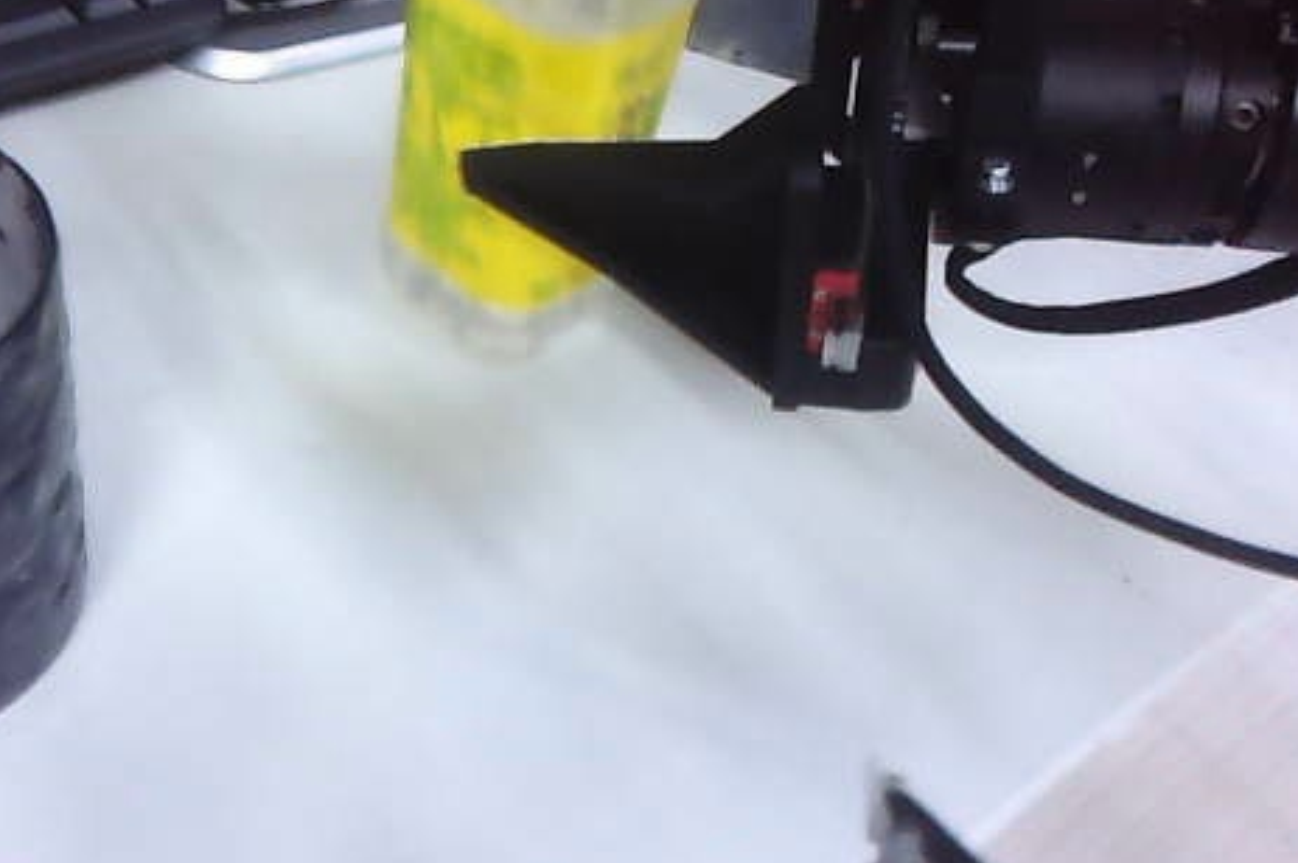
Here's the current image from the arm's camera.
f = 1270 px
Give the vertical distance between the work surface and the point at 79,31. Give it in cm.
around 2.6 centimeters
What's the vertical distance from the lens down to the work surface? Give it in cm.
around 24.7 centimeters
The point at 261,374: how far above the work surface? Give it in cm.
around 0.0 centimeters
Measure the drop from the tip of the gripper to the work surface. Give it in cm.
around 15.2 centimeters
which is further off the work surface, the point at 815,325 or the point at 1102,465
the point at 815,325
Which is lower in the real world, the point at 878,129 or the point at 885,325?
the point at 885,325
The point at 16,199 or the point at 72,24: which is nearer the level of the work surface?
the point at 72,24
